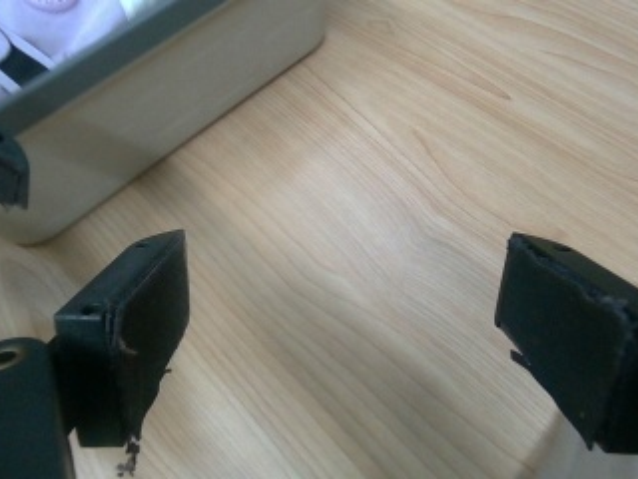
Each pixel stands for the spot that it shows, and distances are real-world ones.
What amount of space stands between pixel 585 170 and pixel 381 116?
11.5 centimetres

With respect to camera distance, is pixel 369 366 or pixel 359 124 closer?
pixel 369 366

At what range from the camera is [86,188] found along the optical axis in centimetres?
23.1

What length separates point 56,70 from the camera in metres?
0.175

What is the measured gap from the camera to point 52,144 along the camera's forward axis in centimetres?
19.7

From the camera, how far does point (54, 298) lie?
0.739 ft

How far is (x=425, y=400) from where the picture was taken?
0.632ft

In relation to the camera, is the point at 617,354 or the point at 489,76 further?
the point at 489,76

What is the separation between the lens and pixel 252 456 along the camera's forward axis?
0.187m

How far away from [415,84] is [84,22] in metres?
0.192

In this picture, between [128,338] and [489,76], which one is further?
[489,76]

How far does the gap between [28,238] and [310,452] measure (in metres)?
0.187

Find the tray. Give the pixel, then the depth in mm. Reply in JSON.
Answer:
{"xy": [180, 90], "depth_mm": 231}

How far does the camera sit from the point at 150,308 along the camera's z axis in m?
0.076

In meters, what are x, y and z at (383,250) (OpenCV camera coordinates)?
(0.033, 0.006, 0.226)

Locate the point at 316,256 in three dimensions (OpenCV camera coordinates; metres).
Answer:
(-0.002, 0.009, 0.227)

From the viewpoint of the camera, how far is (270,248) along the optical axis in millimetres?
230

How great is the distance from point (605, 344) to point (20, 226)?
0.254 metres
